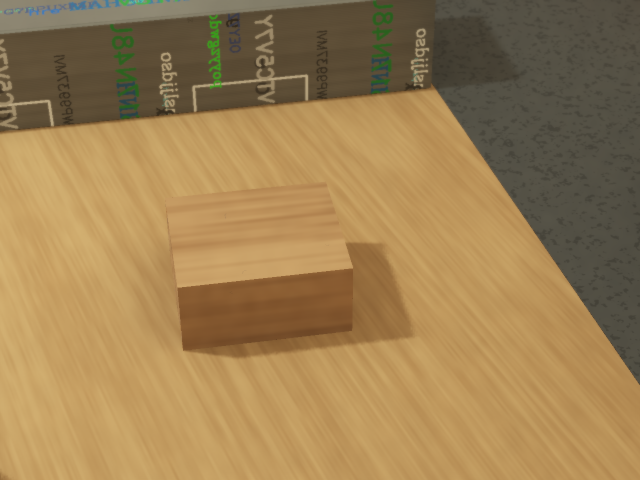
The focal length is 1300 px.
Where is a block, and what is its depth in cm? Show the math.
Location: (258, 265)
Endpoints: (173, 274), (348, 253)
Size in pixels = sqrt((348 - 173)**2 + (274 - 253)**2) = 176 px
Physical size ~ 4.7 cm
Distance from the camera = focal length * physical size / size in pixels = 1300 * 4.7 / 176 = 34.7 cm
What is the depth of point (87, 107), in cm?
43.7
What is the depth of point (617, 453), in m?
0.320
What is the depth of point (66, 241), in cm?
38.9
